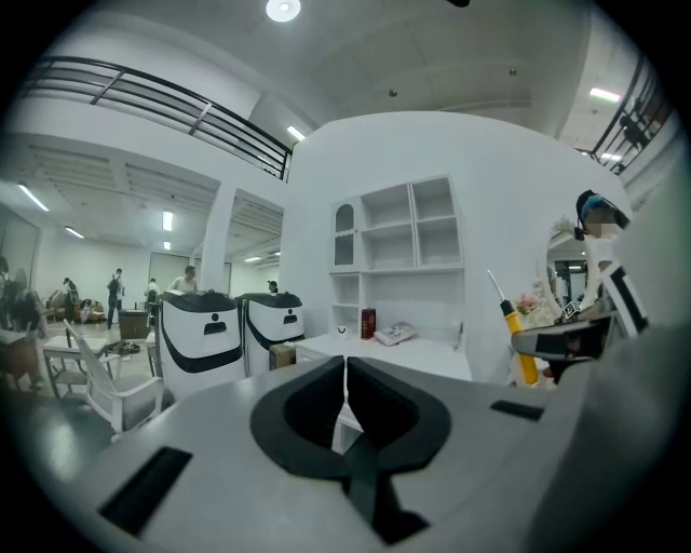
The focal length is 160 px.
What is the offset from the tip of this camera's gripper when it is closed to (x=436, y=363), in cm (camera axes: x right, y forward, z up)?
(45.7, 60.1, -39.6)

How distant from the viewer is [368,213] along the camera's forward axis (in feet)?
4.617

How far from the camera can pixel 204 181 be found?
1.520m

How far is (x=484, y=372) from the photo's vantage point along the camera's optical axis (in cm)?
85.0

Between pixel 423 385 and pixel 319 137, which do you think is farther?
pixel 319 137

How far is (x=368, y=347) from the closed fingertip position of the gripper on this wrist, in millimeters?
1005

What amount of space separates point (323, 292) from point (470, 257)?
1.414m

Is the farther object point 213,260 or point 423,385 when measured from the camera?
point 213,260

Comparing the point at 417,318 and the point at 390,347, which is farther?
the point at 417,318

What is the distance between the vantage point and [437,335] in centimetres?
109.9

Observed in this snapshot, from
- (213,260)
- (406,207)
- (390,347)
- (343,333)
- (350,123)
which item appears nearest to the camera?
(390,347)

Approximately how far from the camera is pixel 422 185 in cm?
106.0

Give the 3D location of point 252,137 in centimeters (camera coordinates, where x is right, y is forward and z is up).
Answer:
(-155.3, 201.3, 229.9)

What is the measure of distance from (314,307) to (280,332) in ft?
1.769

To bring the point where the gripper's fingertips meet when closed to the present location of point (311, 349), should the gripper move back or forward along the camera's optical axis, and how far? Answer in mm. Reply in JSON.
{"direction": "forward", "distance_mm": 855}

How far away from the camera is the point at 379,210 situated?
1.461 metres

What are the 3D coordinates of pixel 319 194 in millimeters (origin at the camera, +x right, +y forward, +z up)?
(-340, 1965, 1039)

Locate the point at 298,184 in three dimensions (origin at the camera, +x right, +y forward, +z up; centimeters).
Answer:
(-72.3, 227.9, 141.2)

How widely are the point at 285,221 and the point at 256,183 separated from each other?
28.12 inches

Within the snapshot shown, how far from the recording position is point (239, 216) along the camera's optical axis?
2864 mm

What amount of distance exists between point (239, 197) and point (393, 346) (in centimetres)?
261.5

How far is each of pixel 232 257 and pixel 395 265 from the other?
6311 millimetres

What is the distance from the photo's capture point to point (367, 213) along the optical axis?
1397 mm

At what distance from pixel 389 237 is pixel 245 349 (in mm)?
1669

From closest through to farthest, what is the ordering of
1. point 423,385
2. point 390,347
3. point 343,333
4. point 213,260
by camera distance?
point 423,385, point 390,347, point 343,333, point 213,260

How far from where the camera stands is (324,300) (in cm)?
175.9

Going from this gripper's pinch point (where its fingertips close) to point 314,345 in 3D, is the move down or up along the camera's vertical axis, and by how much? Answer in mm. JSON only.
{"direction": "down", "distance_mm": 411}
